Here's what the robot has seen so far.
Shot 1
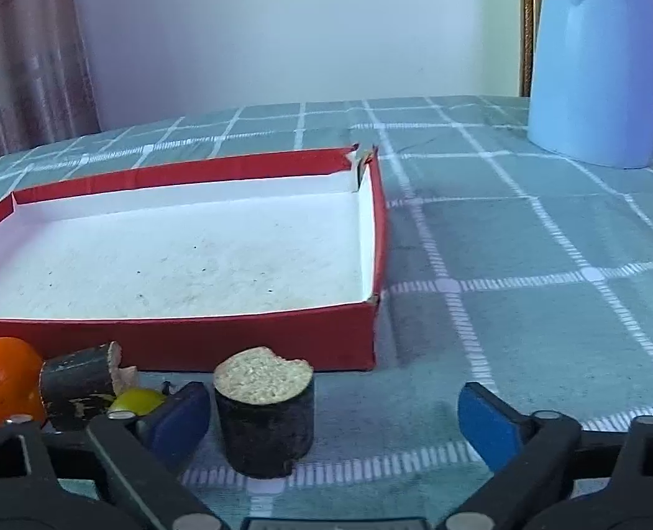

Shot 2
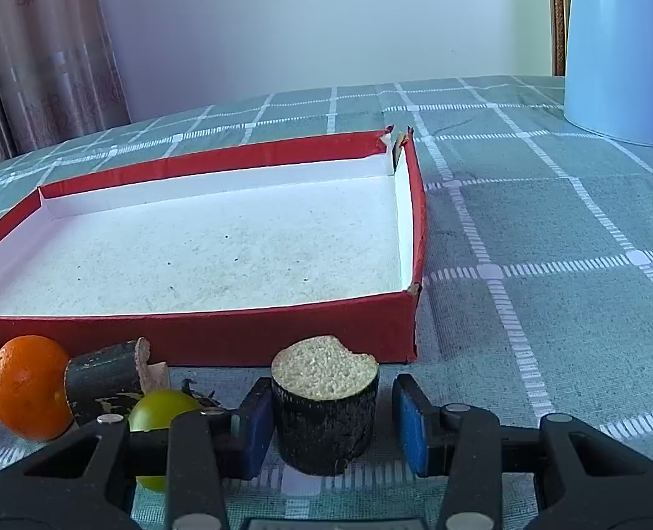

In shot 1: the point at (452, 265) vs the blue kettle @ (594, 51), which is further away blue kettle @ (594, 51)
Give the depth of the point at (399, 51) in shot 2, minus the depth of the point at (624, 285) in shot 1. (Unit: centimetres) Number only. 79.6
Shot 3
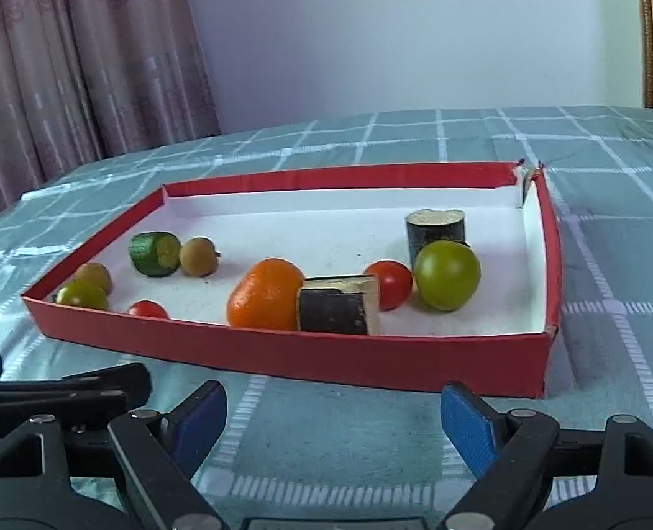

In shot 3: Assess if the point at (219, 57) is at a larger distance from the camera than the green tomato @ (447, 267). Yes.
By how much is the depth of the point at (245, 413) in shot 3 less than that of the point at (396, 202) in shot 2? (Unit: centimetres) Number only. 9.7
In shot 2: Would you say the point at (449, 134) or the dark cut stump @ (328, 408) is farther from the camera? point at (449, 134)
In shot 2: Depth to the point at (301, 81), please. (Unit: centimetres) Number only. 113.7
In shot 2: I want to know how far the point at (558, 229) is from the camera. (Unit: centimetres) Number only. 25.1
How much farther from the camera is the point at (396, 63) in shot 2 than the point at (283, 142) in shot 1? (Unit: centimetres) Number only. 56.7
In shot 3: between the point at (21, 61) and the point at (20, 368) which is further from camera point at (21, 61)
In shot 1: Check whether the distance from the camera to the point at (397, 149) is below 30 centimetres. No.
